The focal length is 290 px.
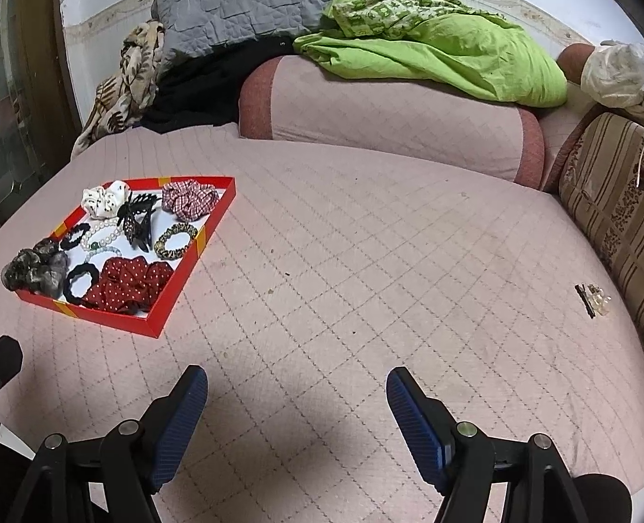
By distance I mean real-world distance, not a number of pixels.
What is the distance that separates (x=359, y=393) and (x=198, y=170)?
0.47 metres

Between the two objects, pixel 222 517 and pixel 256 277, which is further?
pixel 256 277

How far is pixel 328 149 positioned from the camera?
0.58 meters

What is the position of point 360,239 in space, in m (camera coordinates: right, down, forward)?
(0.049, -0.028, 0.358)

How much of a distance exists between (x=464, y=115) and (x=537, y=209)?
266 millimetres

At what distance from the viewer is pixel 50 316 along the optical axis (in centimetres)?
21.9

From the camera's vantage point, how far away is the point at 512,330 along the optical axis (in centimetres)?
26.4

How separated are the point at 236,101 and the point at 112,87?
428 millimetres

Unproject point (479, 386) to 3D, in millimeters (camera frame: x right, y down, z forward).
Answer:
(147, 108, 216)

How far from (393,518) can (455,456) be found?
0.479ft

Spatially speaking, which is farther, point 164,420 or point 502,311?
point 502,311

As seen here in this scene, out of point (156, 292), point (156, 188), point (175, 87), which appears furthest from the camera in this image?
point (175, 87)

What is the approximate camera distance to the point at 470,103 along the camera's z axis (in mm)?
547

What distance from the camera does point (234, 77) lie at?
0.61m

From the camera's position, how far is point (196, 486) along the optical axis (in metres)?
0.14

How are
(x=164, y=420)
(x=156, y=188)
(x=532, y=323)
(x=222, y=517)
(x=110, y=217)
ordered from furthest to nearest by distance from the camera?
(x=156, y=188)
(x=110, y=217)
(x=532, y=323)
(x=222, y=517)
(x=164, y=420)

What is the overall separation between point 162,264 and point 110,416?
15.9 cm

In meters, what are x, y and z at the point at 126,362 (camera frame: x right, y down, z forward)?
(-0.174, 0.087, 0.202)

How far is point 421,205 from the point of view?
1.425 feet

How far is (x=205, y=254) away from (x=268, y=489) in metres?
0.26

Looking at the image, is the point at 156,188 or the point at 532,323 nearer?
the point at 532,323

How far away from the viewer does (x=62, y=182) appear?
49.4 cm

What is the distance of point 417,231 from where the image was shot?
0.38 m
